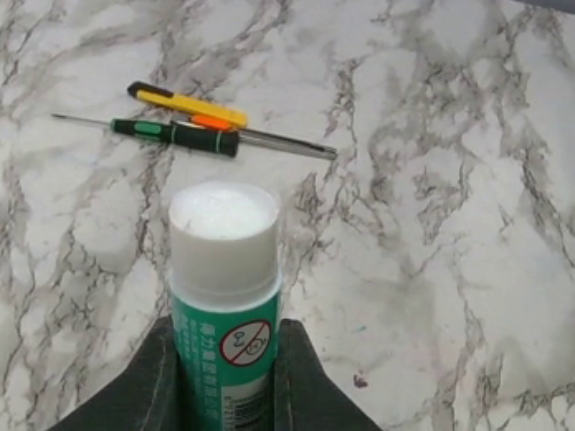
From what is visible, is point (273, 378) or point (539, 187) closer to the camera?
point (273, 378)

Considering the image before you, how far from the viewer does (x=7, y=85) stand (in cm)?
52.5

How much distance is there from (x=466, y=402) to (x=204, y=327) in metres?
0.327

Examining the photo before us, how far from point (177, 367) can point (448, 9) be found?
609 millimetres

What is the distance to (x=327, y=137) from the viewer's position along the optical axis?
1.714 ft

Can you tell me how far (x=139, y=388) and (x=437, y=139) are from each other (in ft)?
1.529

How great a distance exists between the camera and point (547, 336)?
0.429 meters

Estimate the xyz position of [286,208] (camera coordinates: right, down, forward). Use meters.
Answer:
(-0.001, -0.004, 0.473)

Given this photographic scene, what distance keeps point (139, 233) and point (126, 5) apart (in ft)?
0.865

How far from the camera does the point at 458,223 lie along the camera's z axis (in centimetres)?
48.0

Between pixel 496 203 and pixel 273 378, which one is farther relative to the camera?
pixel 496 203

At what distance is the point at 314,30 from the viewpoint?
1.994ft

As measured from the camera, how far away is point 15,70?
53.5cm

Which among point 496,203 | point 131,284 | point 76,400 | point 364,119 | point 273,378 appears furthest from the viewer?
point 364,119

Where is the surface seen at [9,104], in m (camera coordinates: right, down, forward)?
(-0.221, -0.087, 0.510)

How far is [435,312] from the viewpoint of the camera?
431 millimetres

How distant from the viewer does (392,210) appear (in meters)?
0.482

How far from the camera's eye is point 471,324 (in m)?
0.428

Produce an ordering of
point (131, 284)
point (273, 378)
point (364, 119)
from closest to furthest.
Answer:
point (273, 378) < point (131, 284) < point (364, 119)

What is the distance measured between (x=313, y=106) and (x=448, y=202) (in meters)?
0.138

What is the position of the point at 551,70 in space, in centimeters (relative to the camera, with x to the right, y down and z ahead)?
(23.9, -13.2, 60.4)

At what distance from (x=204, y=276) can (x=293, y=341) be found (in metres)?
0.034

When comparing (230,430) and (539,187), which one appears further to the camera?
(539,187)
